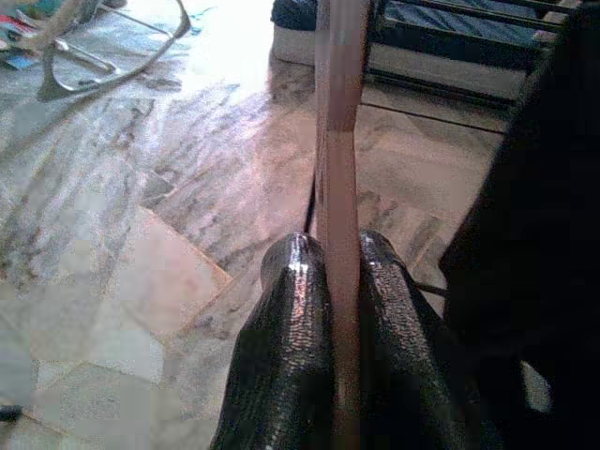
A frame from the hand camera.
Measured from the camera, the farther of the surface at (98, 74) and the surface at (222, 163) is the surface at (98, 74).
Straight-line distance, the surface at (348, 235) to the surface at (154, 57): 58 inches.
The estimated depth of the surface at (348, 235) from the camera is 3 inches.
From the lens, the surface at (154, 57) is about 52 inches away.
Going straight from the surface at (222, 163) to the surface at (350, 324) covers 41 inches.
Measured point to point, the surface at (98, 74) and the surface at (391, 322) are 58 inches apart.
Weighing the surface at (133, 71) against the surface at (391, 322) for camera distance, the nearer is the surface at (391, 322).
